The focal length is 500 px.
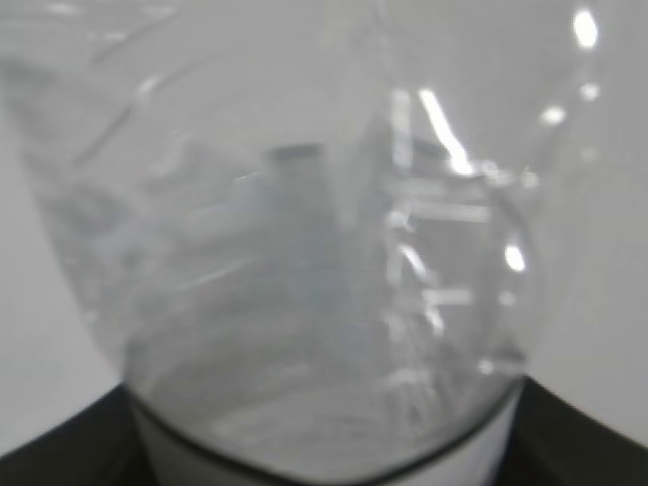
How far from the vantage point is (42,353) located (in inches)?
13.13

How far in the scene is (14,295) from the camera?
12.44 inches

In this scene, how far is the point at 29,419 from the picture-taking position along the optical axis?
31.6 cm

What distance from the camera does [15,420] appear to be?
30.6cm

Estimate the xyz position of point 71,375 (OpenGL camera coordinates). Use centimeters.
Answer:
(-17.8, -10.5, -35.0)

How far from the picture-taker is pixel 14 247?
1.052 feet

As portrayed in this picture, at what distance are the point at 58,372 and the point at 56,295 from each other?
0.173ft

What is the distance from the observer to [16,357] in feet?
1.024

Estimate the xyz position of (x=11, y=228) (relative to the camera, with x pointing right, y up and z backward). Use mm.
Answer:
(-201, -2, -320)

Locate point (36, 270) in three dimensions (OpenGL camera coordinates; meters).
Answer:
(-0.195, -0.031, -0.337)

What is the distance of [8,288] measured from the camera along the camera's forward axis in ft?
1.021

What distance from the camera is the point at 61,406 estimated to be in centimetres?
34.0

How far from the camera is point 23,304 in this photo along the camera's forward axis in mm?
323
